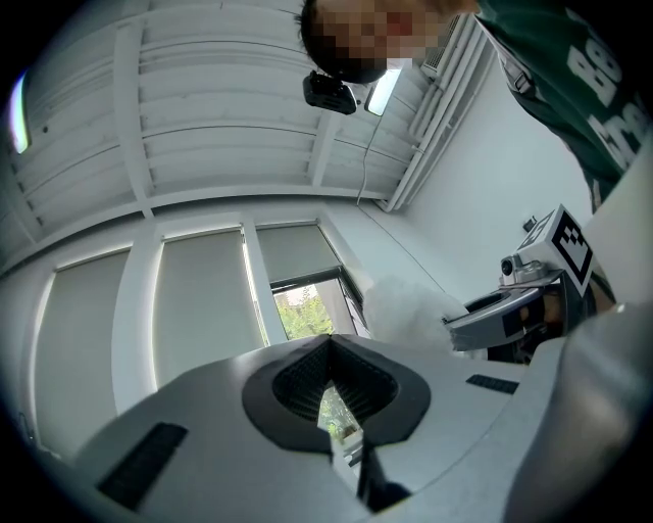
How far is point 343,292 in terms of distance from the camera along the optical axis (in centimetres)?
141.2

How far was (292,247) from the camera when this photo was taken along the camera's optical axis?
1.39 meters

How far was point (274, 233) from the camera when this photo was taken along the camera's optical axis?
144.0 cm

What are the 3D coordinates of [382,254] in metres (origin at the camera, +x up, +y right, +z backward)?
(0.065, 0.522, -1.392)

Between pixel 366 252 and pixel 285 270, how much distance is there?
0.72 metres

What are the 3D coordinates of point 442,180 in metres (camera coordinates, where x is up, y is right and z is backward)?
(1.131, 1.604, -1.686)

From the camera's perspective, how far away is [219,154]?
0.99 m

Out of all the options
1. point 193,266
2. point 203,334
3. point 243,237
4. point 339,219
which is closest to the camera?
point 203,334

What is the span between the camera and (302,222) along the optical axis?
1.61 metres

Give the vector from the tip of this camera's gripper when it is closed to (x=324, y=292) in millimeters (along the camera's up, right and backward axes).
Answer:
(-283, -24, -1542)

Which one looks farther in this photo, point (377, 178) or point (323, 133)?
point (377, 178)

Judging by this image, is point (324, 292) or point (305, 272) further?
point (324, 292)

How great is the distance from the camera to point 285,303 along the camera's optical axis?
4.244 ft

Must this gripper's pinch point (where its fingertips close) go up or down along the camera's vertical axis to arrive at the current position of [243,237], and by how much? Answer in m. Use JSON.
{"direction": "up", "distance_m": 0.269}

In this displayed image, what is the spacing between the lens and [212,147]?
2.989 ft

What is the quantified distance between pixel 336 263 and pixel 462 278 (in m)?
1.73

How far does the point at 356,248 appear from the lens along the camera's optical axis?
1333 millimetres

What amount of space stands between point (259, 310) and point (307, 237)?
90.3 centimetres

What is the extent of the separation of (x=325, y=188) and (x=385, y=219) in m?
0.89

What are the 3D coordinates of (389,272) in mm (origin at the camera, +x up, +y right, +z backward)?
(-90, 540, -1266)

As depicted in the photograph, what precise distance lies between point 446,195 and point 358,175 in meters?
1.25

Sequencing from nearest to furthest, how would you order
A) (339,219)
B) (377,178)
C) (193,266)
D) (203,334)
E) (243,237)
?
(203,334)
(193,266)
(243,237)
(339,219)
(377,178)

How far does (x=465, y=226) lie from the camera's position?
61.56 inches

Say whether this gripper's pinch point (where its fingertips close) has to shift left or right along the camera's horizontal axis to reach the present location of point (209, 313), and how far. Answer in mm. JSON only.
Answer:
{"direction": "left", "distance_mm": 762}

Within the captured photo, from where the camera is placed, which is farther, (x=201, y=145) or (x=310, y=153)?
(x=310, y=153)

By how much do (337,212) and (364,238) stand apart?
42.8 centimetres

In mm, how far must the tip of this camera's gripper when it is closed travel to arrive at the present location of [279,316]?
768
